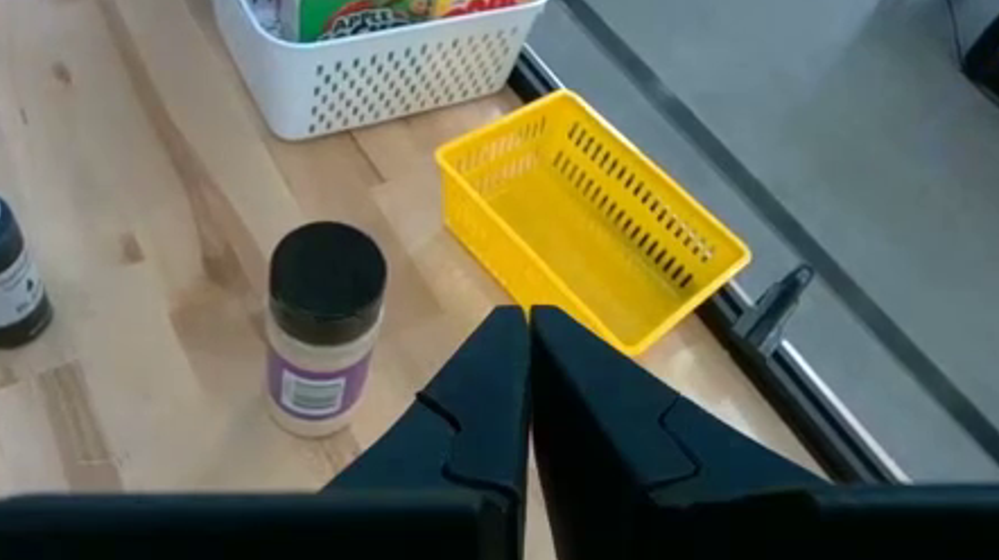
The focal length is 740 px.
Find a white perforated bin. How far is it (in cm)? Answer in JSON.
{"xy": [344, 84], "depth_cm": 42.5}
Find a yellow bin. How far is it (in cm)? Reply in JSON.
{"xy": [600, 245], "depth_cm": 45.5}
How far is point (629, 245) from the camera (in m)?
0.454
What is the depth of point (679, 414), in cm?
7.2
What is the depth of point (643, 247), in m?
0.449
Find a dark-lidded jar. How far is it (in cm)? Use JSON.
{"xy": [328, 265], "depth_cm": 28.1}
